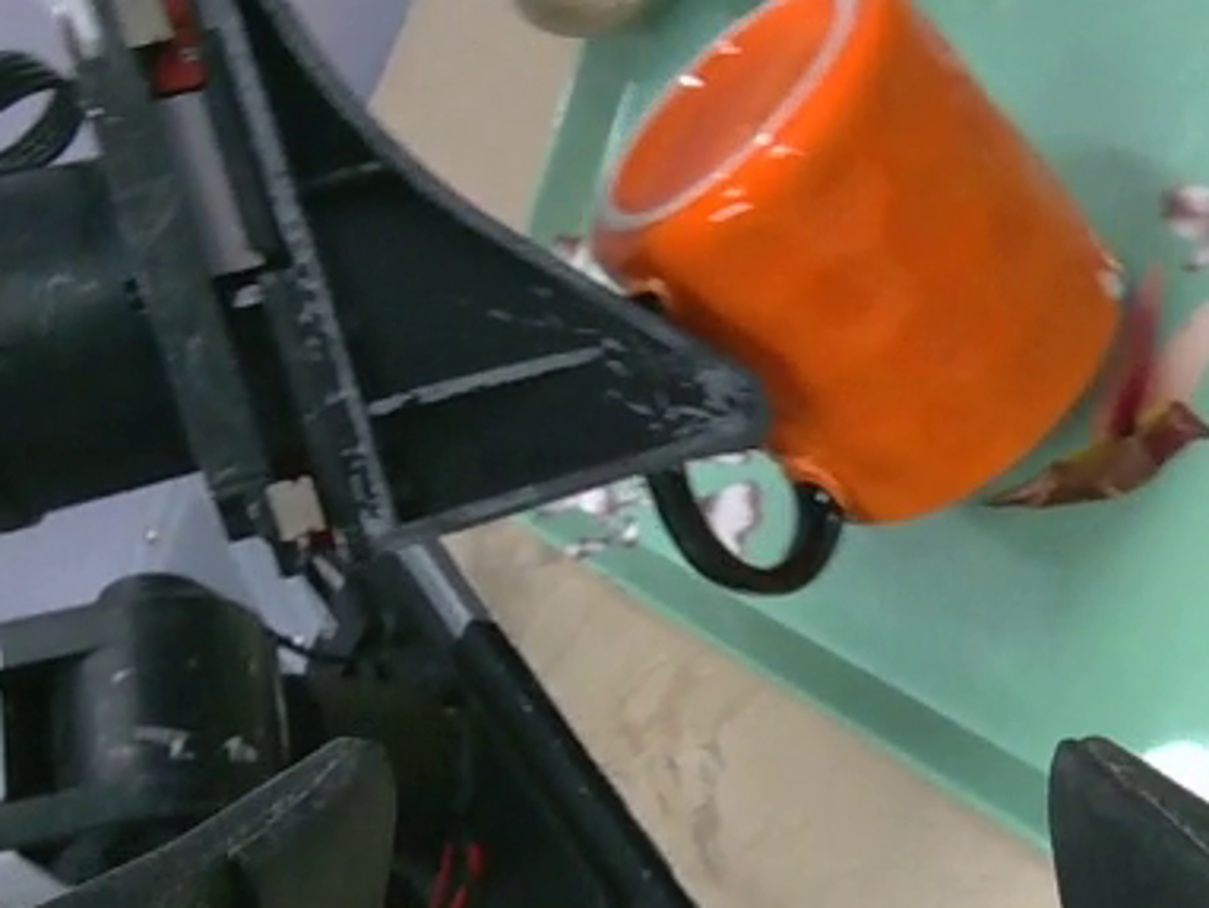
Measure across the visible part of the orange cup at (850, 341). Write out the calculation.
True size ≈ 10.5 cm
Opposite edges: (656, 99), (973, 494)
Apparent size = √((973 − 656)² + (494 − 99)²) = 506 px
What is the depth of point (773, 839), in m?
0.39
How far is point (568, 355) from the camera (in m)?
0.25
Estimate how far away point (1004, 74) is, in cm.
34.9
